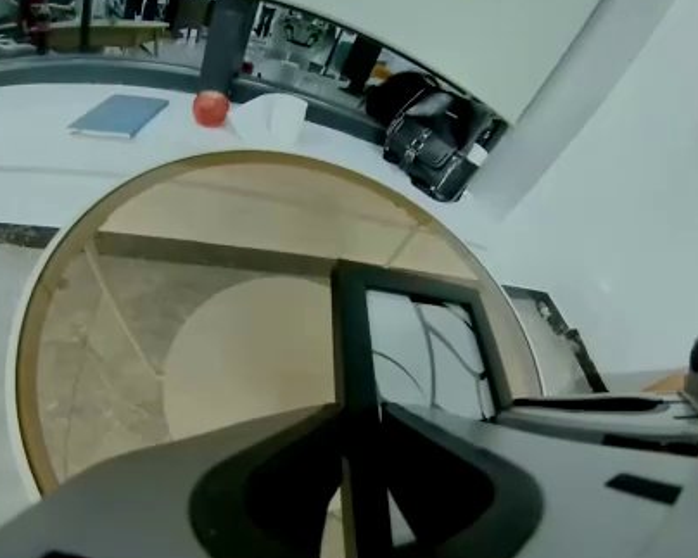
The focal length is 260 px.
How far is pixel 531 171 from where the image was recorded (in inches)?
27.27

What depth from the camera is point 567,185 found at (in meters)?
0.697

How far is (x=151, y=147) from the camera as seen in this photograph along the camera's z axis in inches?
15.88

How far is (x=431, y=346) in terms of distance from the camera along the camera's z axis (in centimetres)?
13.5

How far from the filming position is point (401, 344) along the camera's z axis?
0.427ft

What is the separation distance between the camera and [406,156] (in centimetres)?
67.2

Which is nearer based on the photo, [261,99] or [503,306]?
[503,306]

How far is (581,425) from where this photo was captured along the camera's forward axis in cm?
7.8

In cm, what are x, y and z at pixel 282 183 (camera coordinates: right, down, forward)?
(-11.5, -16.3, 42.8)

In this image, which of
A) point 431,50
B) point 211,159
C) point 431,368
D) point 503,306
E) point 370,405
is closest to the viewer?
point 370,405

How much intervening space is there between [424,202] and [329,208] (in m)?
0.333

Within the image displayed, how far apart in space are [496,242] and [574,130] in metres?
0.467

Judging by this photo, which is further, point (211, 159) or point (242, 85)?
point (242, 85)

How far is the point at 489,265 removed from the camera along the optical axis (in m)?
1.010

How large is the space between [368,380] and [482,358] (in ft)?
0.246

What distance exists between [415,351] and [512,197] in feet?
2.845

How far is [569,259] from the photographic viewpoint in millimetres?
1106

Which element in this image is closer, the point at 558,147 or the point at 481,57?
the point at 481,57

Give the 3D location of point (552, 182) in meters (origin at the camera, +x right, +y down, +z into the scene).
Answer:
(0.651, -0.316, 0.680)

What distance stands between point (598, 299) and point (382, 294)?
5.810 ft

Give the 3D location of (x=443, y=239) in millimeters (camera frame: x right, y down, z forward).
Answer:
(179, -76, 476)

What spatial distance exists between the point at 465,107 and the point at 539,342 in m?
1.255

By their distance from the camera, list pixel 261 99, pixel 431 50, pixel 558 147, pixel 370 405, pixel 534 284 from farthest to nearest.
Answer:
pixel 534 284
pixel 558 147
pixel 431 50
pixel 261 99
pixel 370 405
